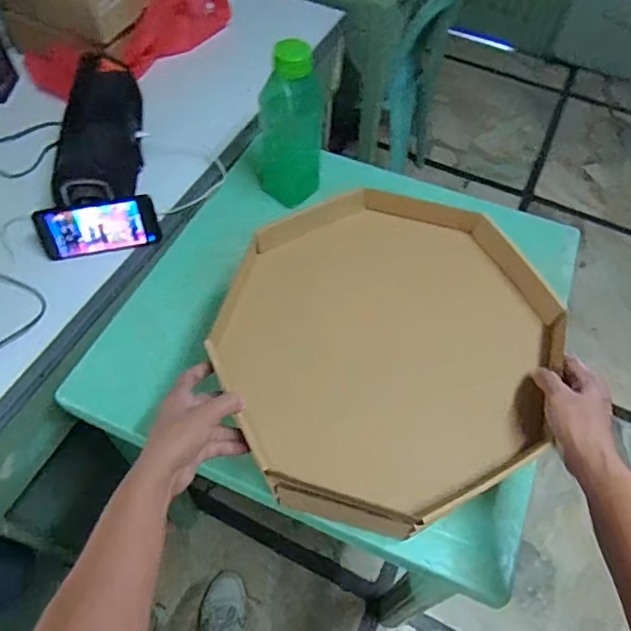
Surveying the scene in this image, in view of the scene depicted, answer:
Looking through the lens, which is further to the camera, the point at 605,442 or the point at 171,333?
the point at 171,333

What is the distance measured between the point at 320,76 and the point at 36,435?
3.231ft

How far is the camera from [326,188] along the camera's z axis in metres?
0.892

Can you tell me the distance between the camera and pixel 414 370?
2.683 ft

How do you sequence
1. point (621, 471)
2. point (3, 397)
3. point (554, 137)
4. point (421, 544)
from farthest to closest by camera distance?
point (554, 137), point (3, 397), point (421, 544), point (621, 471)

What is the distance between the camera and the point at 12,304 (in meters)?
0.728

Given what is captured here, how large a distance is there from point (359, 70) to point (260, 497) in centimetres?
108.4

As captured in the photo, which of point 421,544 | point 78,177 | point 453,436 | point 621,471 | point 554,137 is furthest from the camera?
point 554,137

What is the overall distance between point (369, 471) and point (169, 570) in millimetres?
655

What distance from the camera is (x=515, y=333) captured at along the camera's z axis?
76.6cm

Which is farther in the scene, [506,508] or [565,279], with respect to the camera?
[565,279]

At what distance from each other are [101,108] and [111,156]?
2.94 inches

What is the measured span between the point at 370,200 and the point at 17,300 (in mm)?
516

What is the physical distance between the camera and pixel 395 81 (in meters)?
1.531

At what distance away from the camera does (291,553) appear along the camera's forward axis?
1.237m

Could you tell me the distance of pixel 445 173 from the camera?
6.391ft

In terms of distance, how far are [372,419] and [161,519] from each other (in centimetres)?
47.4

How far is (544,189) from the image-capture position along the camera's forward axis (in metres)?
2.005

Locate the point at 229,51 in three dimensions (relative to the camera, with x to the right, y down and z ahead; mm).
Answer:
(-178, -547, 1068)

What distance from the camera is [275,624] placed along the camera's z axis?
1157 millimetres

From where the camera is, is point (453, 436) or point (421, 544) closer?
point (421, 544)

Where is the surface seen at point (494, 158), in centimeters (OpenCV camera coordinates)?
(68.1, -59.5, 195.5)

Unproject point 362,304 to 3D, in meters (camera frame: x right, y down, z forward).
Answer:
(0.072, -0.017, 0.781)
